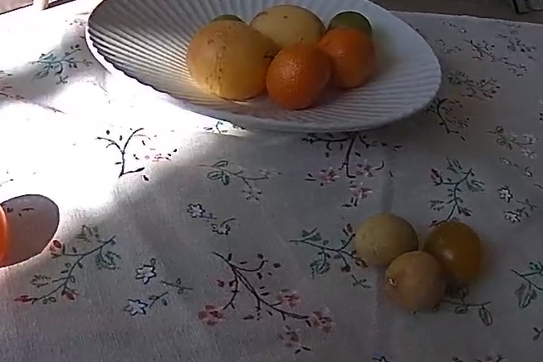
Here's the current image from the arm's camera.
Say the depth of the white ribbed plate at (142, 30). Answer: about 35.3 centimeters
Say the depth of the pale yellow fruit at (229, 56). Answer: about 31.3 centimeters
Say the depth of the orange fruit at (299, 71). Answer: about 30.9 centimeters
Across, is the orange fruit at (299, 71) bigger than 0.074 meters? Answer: no
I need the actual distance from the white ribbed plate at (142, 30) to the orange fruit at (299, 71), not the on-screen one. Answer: about 10.6 centimeters
